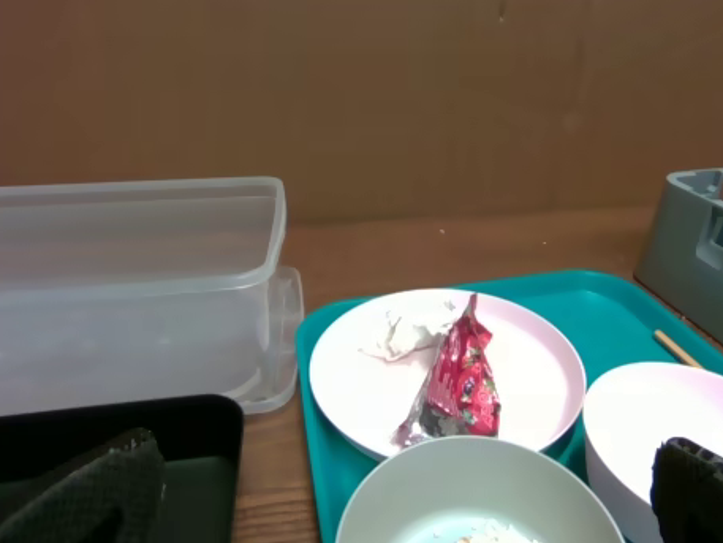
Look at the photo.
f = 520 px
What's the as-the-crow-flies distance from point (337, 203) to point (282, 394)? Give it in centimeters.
31.5
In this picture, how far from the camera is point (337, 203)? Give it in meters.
0.616
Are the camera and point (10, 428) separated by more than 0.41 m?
no
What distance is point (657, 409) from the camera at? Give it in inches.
11.4
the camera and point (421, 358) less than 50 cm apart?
yes
